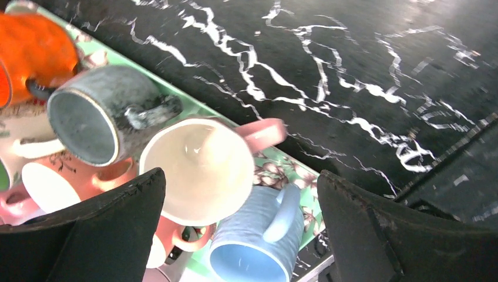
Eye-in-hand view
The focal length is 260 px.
Q1. If the image is split into two equal columns numbered 0 and 1 from the right, which holds the dull grey metallic cup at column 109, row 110, column 0 or column 1?
A1. Column 1.

Q2. If someone wants to set a spoon beside the dull grey metallic cup on the side opposite the gripper, which side, right or left, in the camera's view should they use?
A2. Left.

Q3. If you crop this photo a little at a time from the top edge, which of the dull grey metallic cup or the pale blue ribbed ceramic mug gets cut off first?
A3. The dull grey metallic cup.

